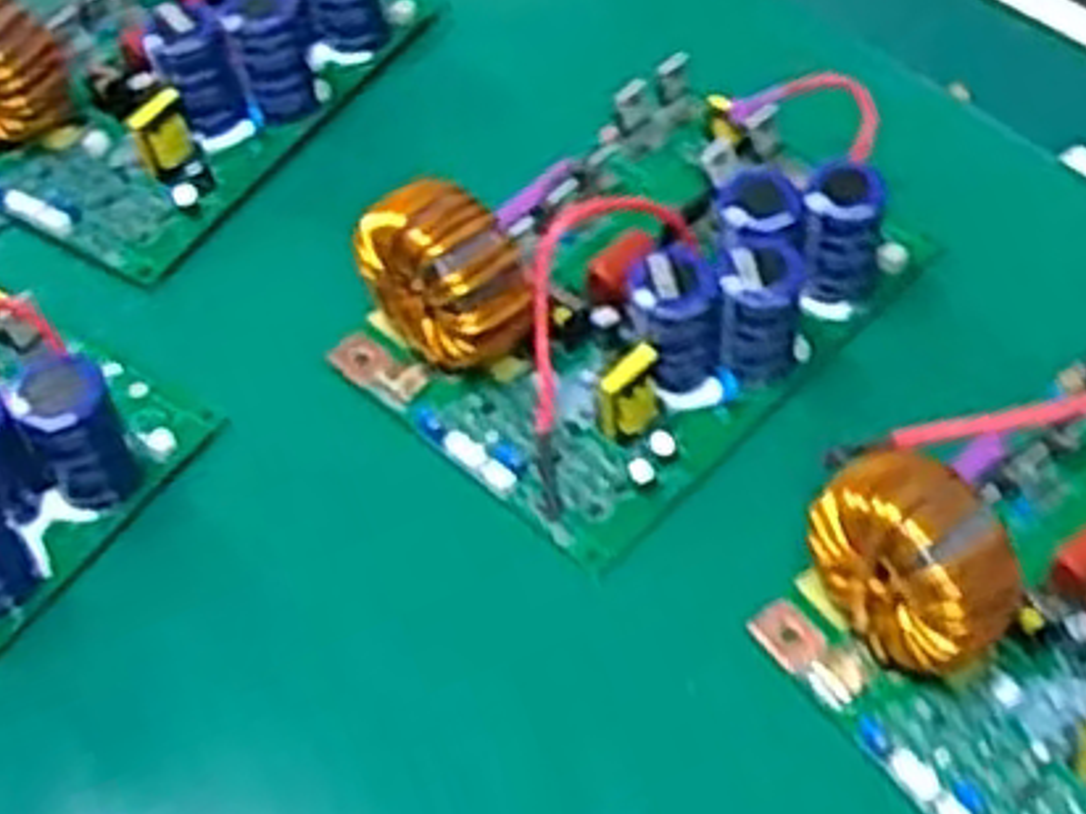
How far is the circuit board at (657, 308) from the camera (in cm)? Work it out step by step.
Edges: (437, 457), (845, 76)
Actual span ≈ 20.0 cm
Span in the image = √((845 − 437)² + (457 − 76)²) = 558 px
Focal length ≈ 1570 px
Depth = focal length × actual span / span in the image = 1570 × 20.0 / 558 = 56.3 cm
